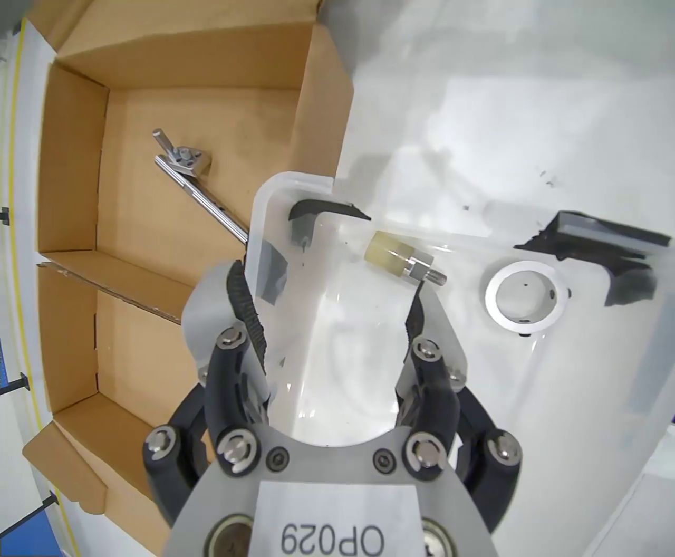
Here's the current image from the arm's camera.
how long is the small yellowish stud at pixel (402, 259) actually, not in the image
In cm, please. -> 6.2 centimetres.
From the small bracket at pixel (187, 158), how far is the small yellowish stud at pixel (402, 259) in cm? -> 22.3 centimetres.
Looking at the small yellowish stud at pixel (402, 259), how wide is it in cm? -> 2.3 centimetres.
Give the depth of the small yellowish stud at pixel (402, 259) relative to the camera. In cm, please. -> 18.0 centimetres.
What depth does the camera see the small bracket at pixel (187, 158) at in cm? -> 23.8 centimetres.
